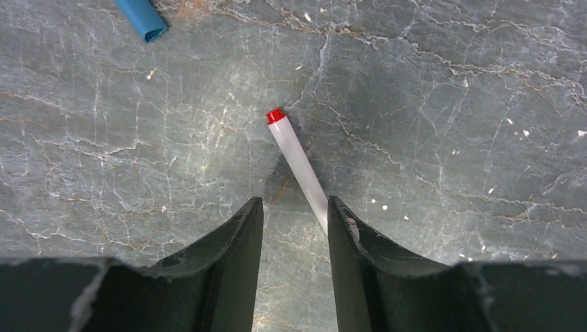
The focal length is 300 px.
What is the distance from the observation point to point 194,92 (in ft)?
0.476

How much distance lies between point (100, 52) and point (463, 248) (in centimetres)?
21.3

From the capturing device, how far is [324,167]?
0.155 m

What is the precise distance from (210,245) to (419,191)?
114mm

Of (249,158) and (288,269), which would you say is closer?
(249,158)

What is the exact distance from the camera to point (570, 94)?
0.455 feet

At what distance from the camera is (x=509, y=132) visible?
0.145 metres

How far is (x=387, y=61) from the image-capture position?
0.137 metres

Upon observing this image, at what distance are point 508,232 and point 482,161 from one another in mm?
46

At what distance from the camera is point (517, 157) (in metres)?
0.149

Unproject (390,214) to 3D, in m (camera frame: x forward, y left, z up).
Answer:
(0.162, -0.050, -0.026)

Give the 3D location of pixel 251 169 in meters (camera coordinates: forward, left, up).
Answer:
(0.156, 0.024, -0.001)

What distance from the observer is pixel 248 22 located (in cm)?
13.4

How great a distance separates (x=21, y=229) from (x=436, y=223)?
23.8cm

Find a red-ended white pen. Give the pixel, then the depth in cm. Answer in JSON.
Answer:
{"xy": [298, 162], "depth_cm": 14.6}

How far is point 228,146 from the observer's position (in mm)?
153

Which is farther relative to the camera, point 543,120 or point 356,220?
point 543,120

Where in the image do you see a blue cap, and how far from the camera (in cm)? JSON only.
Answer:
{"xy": [141, 16], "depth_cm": 12.7}
